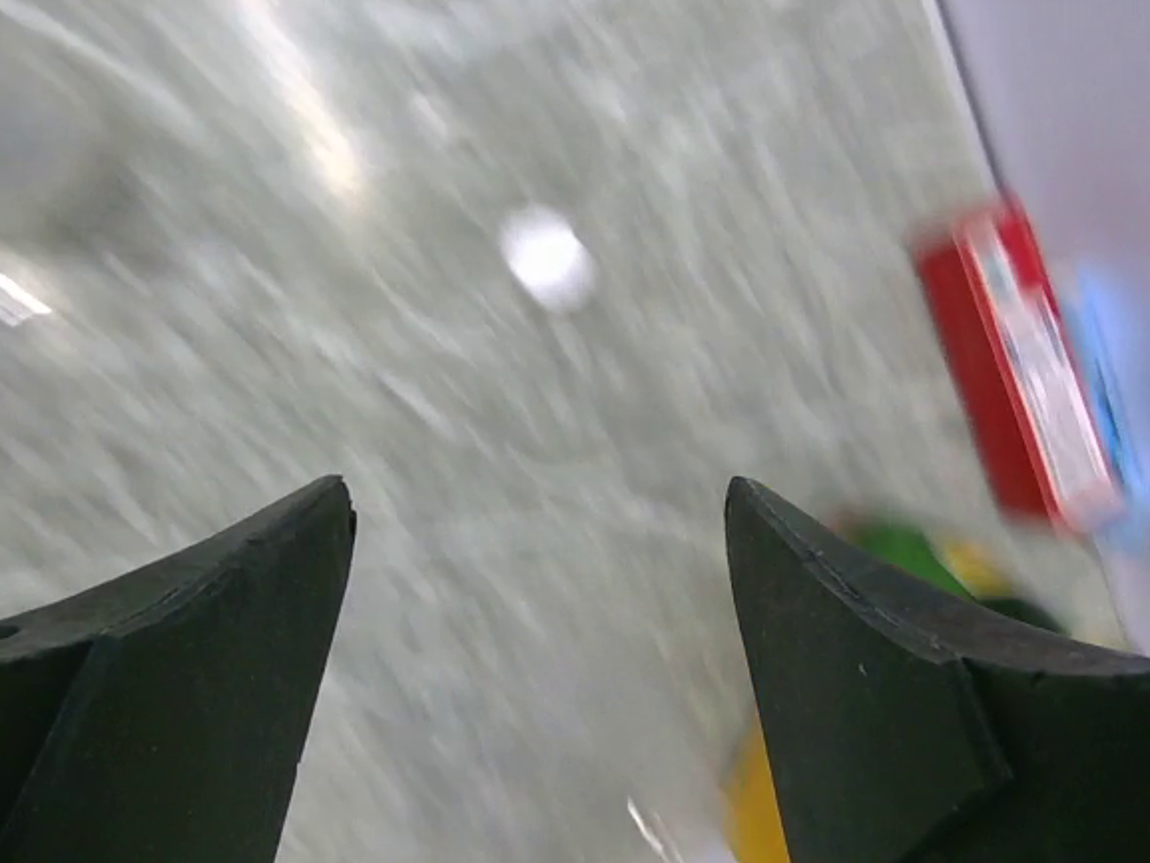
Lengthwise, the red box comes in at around 19 cm.
